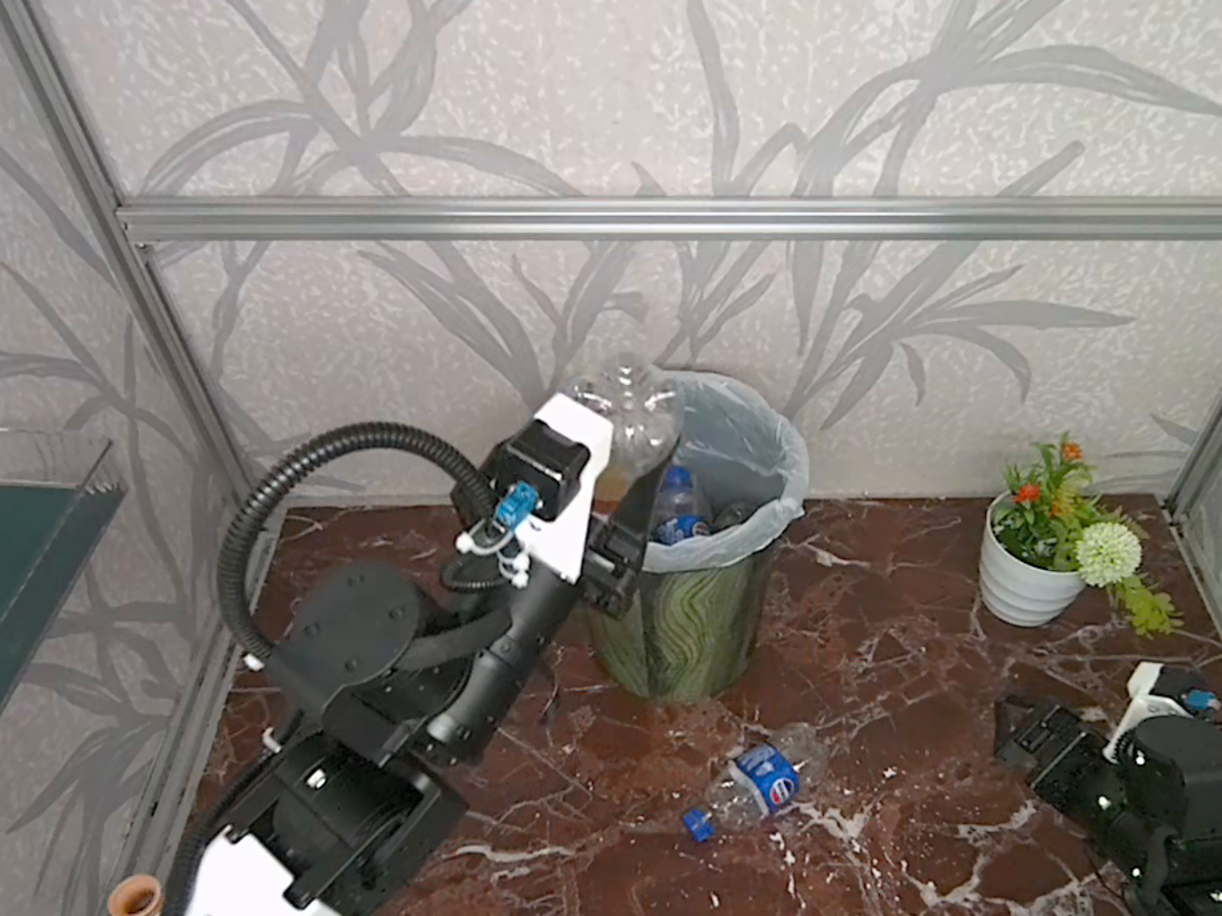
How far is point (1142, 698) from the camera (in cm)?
75.8
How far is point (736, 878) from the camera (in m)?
0.92
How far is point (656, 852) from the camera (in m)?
0.94
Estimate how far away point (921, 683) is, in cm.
106.7
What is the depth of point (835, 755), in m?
1.00
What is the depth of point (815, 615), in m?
1.13
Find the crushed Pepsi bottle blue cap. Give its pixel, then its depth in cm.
(764, 779), 94.1 cm
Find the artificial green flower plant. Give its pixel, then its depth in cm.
(1053, 509), 100.9 cm
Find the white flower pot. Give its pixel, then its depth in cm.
(1022, 591), 105.3 cm
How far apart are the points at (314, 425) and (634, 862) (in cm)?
65.8
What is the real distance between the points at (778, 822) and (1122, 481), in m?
0.67
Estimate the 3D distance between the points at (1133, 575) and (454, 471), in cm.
81.0
